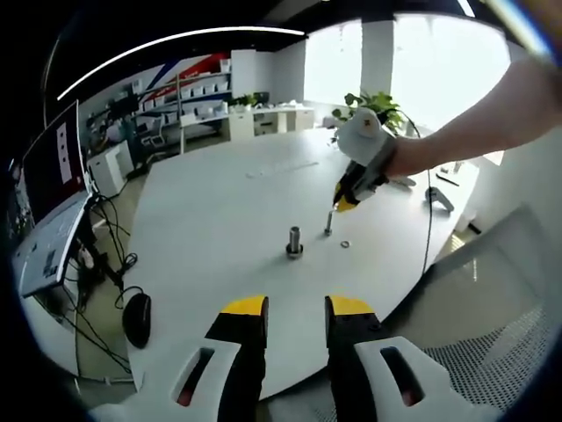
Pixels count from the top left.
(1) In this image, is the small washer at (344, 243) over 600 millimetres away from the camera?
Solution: no
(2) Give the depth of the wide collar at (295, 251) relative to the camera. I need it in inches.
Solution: The wide collar at (295, 251) sits about 13.8 inches away.
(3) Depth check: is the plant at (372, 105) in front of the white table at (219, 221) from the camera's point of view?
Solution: no
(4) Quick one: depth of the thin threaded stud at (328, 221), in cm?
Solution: 40.7 centimetres or so.
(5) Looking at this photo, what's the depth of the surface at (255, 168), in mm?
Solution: Looks like 700 millimetres.
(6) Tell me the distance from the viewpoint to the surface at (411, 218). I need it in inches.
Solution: 18.1 inches.
